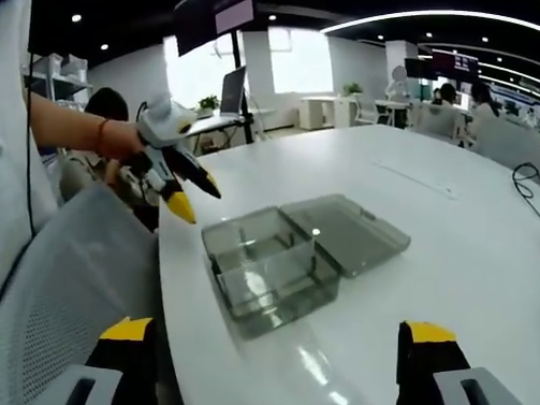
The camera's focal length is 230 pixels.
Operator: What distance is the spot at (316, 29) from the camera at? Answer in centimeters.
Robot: 434.1
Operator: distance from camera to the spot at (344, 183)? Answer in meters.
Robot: 0.488
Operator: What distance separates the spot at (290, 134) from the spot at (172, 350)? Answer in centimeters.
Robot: 463.6
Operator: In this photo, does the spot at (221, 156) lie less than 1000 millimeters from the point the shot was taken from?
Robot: yes
